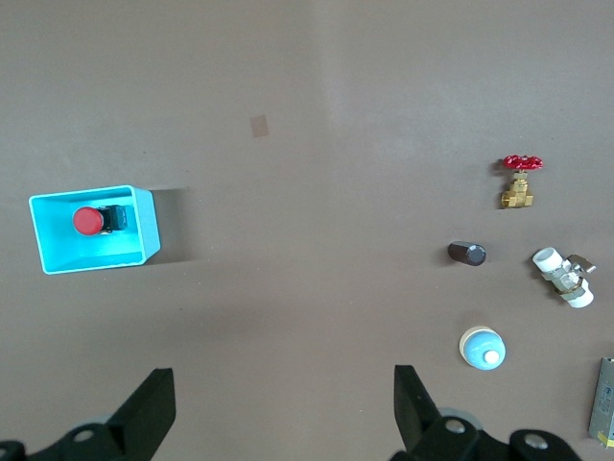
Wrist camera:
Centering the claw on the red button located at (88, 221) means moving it 28.3 centimetres left and 5.1 centimetres up.
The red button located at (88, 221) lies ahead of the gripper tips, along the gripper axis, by 32.9 centimetres.
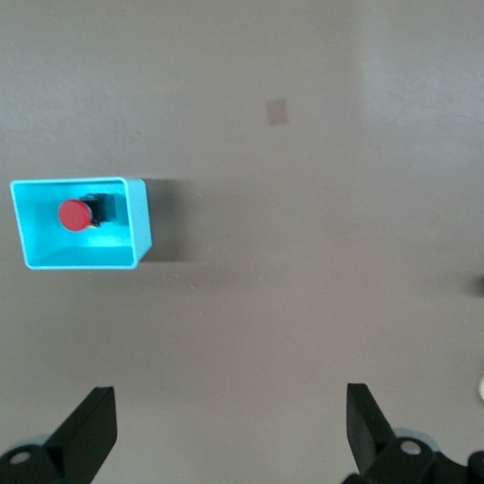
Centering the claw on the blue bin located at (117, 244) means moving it 18.3 centimetres left and 3.2 centimetres up.
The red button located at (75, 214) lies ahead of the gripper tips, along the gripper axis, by 29.0 centimetres.
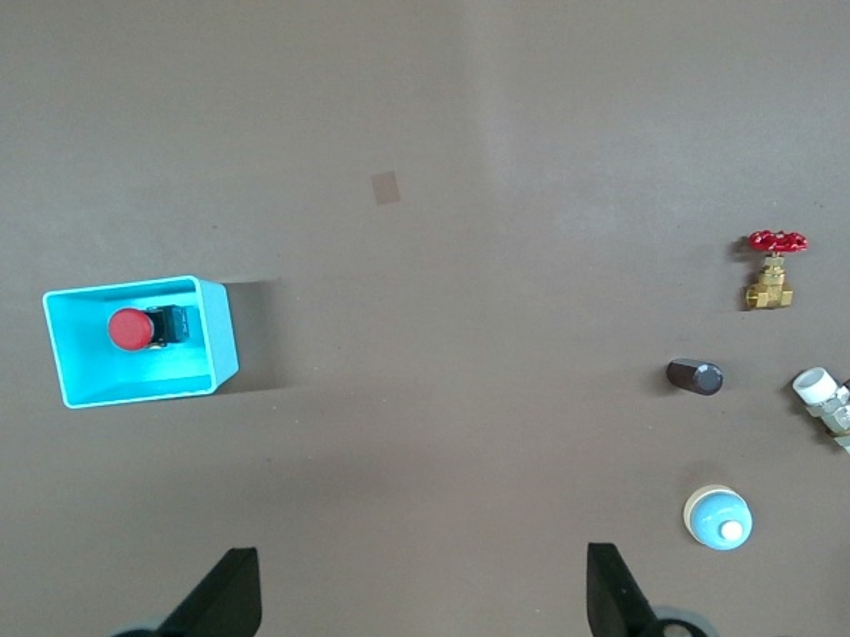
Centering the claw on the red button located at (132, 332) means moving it 28.4 centimetres left and 4.9 centimetres up.
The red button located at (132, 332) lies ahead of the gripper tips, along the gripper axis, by 33.0 centimetres.
